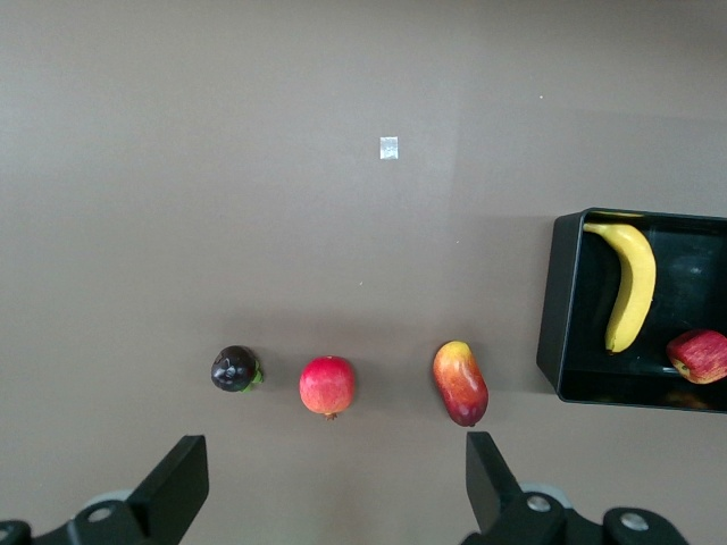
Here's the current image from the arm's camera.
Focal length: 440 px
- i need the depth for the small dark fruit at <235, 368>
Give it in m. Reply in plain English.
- The camera is 0.592 meters from the small dark fruit at <235, 368>.
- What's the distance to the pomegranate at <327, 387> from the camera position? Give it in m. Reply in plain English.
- Roughly 0.583 meters from the viewpoint.
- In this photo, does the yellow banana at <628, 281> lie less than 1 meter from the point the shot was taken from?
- yes
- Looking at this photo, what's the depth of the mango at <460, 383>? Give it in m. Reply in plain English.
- Estimated at 0.597 meters.
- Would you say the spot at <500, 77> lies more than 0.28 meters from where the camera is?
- yes
